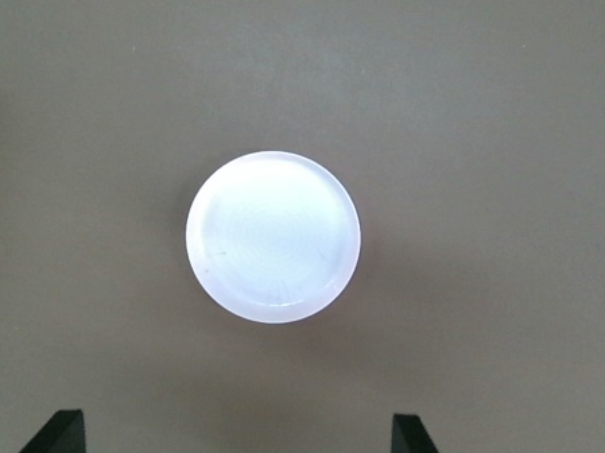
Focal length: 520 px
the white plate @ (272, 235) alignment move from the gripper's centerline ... 0.009 m right, 0.015 m up
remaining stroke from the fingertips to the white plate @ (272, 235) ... 0.402 m
